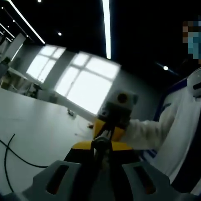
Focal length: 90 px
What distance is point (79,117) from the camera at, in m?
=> 1.855m
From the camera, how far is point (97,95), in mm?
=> 2585mm
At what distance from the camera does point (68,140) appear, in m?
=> 0.659m
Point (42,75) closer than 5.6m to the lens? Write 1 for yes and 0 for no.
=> 1
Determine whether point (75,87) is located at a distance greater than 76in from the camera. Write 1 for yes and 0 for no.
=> 1
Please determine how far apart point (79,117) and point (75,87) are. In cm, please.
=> 119.3cm
